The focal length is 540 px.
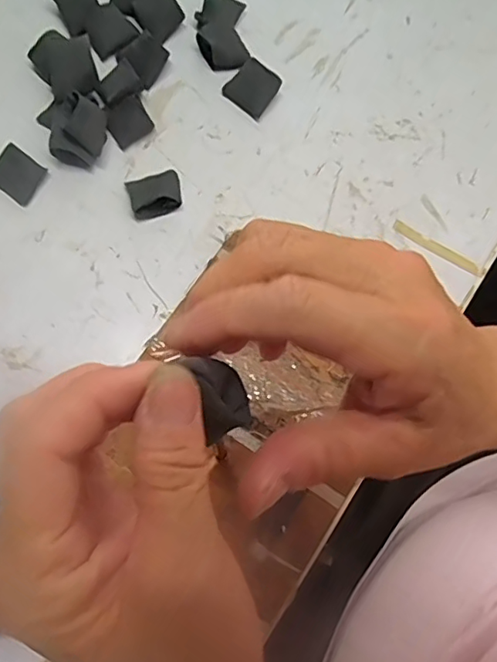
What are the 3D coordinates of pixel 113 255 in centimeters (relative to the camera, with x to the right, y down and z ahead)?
(-10.9, -5.9, 43.0)

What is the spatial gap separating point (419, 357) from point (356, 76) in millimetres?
418

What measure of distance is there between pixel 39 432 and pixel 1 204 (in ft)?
1.224

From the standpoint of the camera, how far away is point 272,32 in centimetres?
50.8

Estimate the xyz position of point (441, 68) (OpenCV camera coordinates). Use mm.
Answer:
(167, -228, 500)

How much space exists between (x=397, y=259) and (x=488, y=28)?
0.464 m

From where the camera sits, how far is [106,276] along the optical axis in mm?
424

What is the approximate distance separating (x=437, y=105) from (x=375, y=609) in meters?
0.410

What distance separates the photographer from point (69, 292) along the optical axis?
0.418 meters

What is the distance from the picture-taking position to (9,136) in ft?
1.521

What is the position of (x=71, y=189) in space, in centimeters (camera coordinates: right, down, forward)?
(-14.8, -11.6, 45.0)

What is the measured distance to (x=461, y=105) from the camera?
0.491 metres

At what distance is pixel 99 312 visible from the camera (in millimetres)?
413

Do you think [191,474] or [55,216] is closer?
[191,474]

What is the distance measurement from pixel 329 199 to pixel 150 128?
0.164 m

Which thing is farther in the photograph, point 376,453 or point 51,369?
point 51,369

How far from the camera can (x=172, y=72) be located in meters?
0.489

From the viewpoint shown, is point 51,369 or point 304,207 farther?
point 304,207

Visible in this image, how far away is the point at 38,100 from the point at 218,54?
159mm

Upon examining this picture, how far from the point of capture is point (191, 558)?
0.408 feet

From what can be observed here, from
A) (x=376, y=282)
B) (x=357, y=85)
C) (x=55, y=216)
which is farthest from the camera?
(x=357, y=85)

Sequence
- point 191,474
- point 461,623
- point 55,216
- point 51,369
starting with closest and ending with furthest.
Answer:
point 191,474 → point 461,623 → point 51,369 → point 55,216

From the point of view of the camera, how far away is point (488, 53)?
506 millimetres
